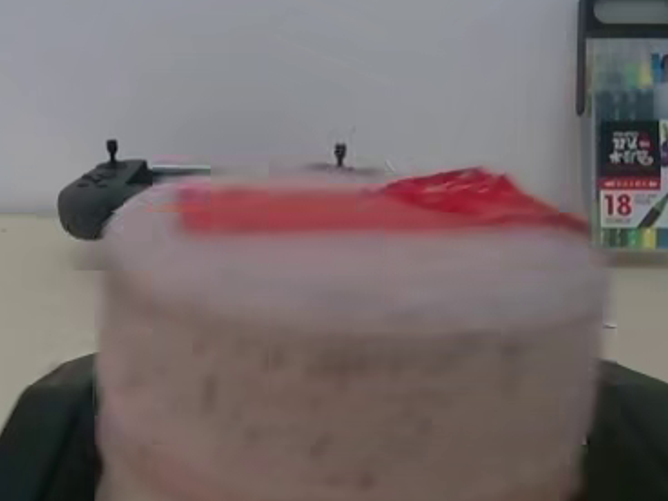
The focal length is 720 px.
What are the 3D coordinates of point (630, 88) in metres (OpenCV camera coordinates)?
(0.203, -0.111, 0.519)

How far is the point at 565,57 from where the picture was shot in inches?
21.72

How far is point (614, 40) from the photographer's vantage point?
53.0cm

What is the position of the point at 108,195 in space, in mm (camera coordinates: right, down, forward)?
(-142, -35, 443)

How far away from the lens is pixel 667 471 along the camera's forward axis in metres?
0.067

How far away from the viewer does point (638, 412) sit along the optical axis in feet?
0.241

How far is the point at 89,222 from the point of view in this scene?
0.442 metres

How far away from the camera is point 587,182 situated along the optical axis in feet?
1.694

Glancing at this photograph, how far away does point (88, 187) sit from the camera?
0.448m

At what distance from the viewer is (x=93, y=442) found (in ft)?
0.217

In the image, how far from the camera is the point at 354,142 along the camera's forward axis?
0.565 meters
